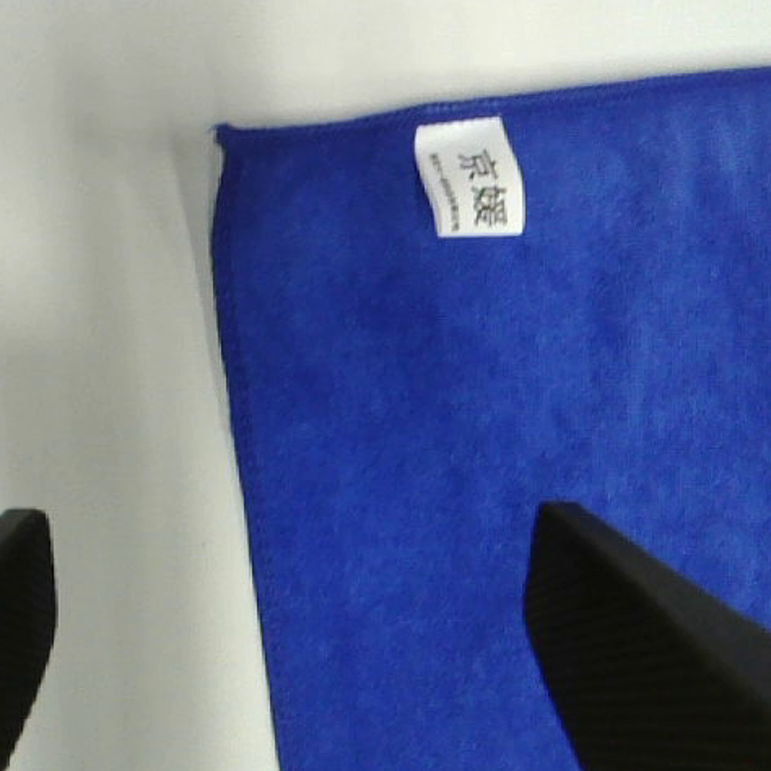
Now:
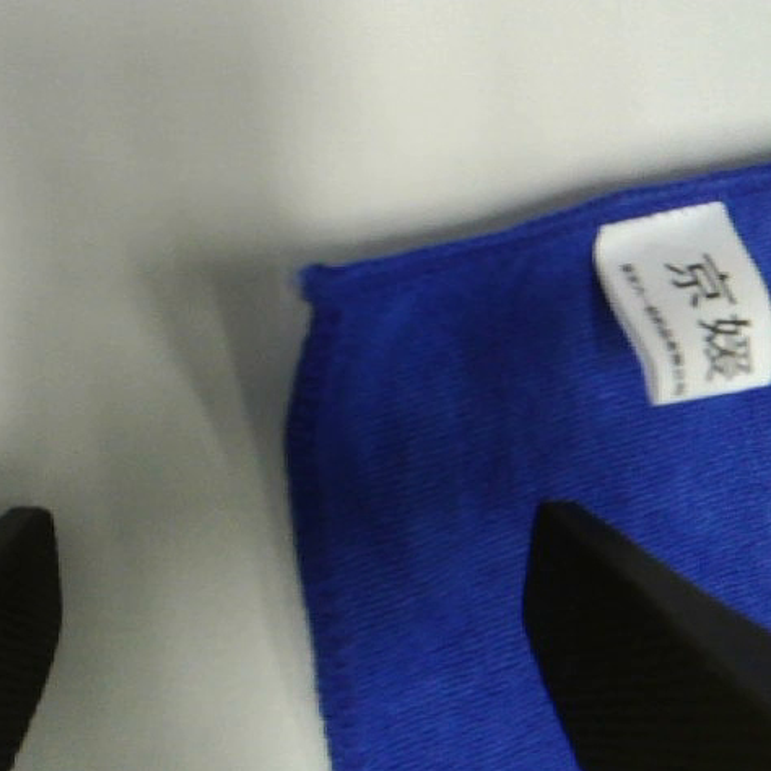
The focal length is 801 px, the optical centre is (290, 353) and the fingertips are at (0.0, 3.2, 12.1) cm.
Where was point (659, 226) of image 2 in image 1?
[457, 130]
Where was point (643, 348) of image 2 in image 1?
[435, 202]
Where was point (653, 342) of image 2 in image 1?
[441, 198]
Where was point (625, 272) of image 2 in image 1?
[432, 158]
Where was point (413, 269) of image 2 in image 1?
[291, 140]
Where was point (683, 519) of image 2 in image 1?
[478, 334]
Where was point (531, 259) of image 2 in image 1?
[372, 145]
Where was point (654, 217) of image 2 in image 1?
[453, 123]
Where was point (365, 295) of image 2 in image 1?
[259, 151]
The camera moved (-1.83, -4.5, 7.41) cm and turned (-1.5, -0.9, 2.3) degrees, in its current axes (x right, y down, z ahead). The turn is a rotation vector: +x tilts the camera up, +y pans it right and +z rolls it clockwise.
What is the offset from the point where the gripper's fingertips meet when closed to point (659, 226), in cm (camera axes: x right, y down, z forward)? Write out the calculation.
Match in image 1: (457, 130)
Lens distortion: small
Without the rotation = (457, 130) rotated by (1.5, 0.9, -2.3) degrees = (462, 100)
Parallax in x = 462 - 659 = -197 px
Pixels from centre = 462 - 290 = 172 px
Depth = (focal length * move right - pixels from centre * move ahead) / parallax = (801 * (-1.83) - 172 * 7.41) / (-197) = (-1465.83 - 1274.52) / (-197) = -2740.35 / (-197) = 13.9 cm
Right of the camera = (x - centre x) * depth / focal length = (659 - 290) * 13.9 / 801 = 6.4 cm
Down from the camera = (y - centre y) * depth / focal length = (226 - 353) * 13.9 / 801 = -2.2 cm
From the fingertips = (right, down, depth) - fingertips = (6.4, -2.2, 13.9) - (0.0, 3.2, 12.1) = (6.4, -5.4, 1.8) cm
Would closing now pinch that exact spot? no
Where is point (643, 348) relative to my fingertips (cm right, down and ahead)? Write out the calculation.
Match in image 1: (435, 202)
Lens distortion: small
Without the rotation = (435, 202) rotated by (1.5, 0.9, -2.3) degrees = (442, 174)
Parallax in x = 442 - 643 = -201 px
Pixels from centre = 442 - 290 = 152 px
Depth = (focal length * move right - pixels from centre * move ahead) / parallax = (801 * (-1.83) - 152 * 7.41) / (-201) = (-1465.83 - 1126.32) / (-201) = -2592.15 / (-201) = 12.9 cm
Right of the camera = (x - centre x) * depth / focal length = (643 - 290) * 12.9 / 801 = 5.7 cm
Down from the camera = (y - centre y) * depth / focal length = (348 - 353) * 12.9 / 801 = -0.1 cm
From the fingertips = (right, down, depth) - fingertips = (5.7, -0.1, 12.9) - (0.0, 3.2, 12.1) = (5.7, -3.3, 0.8) cm
Would closing now pinch that exact spot? no
